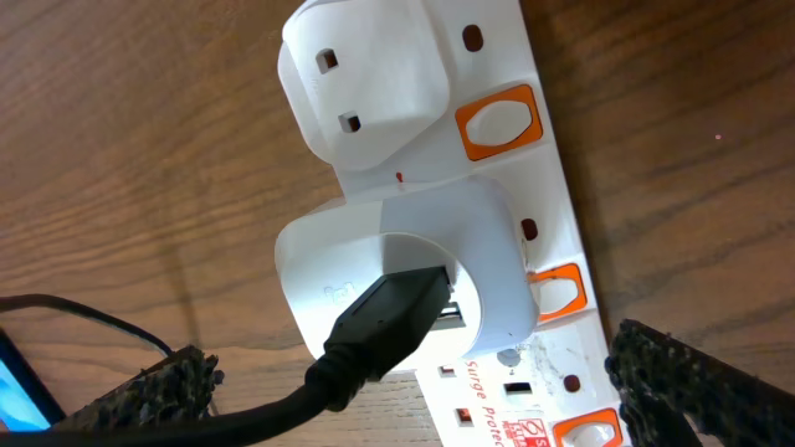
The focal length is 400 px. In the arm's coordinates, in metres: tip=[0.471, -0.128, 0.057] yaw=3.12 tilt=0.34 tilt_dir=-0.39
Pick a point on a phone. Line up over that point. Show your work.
Phone: pixel (31, 411)
Going straight down, the gripper lands at: (404, 347)
Error right in the image: about -0.309 m
Error up in the image: about -0.165 m
Image right, in the arm's axes = (cos(yaw), sin(yaw)) = (cos(3.12), sin(3.12)) = (-1.000, 0.022)
Image up, in the arm's axes = (-sin(yaw), cos(yaw)) = (-0.022, -1.000)
Move = error right * image right + error up * image up = -0.309 * (-1.000, 0.022) + (-0.165) * (-0.022, -1.000) = (0.313, 0.158) m
New position = tip + move = (0.471, -0.128) + (0.313, 0.158) = (0.784, 0.030) m
Length of the move = sqrt(0.313^2 + 0.158^2) = 0.351 m
Lined up before the move (within 0.02 m)? 0.351 >= 0.02, so no
